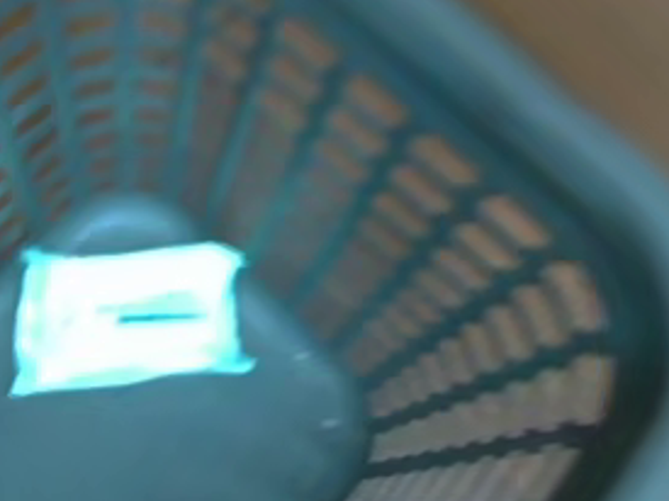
- camera range to point (217, 331): 454 millimeters
- which nearer point (49, 193) or point (531, 93): point (531, 93)
- camera range gap point (110, 285) over point (665, 341): 184 millimeters
- real distance point (665, 341) to point (49, 193): 306 millimeters
